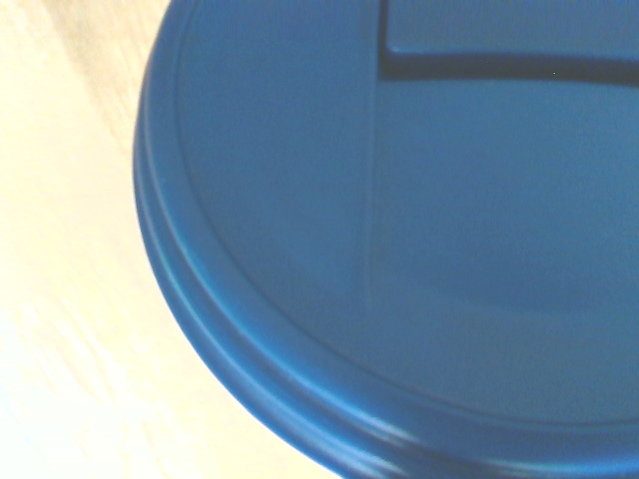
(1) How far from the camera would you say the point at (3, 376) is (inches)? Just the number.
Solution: 13.2
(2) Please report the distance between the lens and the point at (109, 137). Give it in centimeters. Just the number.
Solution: 28.9
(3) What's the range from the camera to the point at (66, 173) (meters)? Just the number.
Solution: 0.291
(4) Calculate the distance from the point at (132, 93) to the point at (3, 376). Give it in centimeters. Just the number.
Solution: 17.7
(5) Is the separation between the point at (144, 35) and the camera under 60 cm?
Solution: yes
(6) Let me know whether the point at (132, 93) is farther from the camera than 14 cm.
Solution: yes
